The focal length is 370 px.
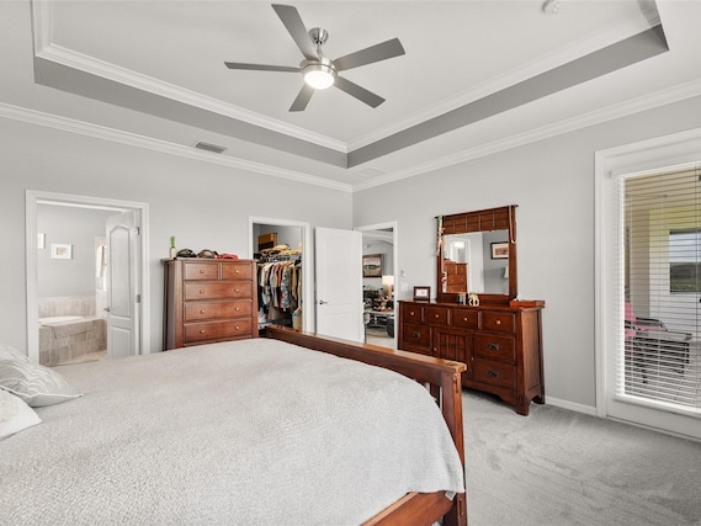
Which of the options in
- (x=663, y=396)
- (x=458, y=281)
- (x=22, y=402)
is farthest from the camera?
(x=458, y=281)

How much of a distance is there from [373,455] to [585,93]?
3056mm

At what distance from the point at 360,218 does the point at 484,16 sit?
3.47 meters

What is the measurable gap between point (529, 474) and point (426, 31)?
2992mm

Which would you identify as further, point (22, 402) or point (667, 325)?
point (667, 325)

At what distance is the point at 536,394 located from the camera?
134 inches

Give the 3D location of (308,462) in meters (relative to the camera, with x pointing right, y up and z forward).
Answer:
(-0.14, -0.66, 1.21)

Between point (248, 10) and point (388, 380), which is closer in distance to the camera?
point (388, 380)

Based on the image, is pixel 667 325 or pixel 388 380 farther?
pixel 667 325

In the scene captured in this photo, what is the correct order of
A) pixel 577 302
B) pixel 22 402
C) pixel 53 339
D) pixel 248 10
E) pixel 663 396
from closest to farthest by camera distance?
pixel 22 402, pixel 248 10, pixel 663 396, pixel 577 302, pixel 53 339

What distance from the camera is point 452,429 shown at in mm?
1749

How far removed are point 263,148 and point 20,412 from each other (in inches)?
128

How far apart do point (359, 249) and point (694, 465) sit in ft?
13.4

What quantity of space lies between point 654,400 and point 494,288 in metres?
1.60

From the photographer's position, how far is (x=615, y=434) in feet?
9.14

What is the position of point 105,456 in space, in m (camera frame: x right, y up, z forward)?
(-0.70, -0.55, 1.07)

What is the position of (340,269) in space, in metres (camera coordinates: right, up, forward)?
(-0.13, -0.09, 5.21)

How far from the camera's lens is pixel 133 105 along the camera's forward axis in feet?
10.2

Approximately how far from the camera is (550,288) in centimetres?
348

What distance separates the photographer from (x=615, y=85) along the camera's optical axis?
2.69 metres

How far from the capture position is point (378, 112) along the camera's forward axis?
12.1 ft

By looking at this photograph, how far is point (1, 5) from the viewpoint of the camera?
82.0 inches

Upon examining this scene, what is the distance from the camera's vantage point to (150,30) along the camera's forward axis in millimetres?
2468
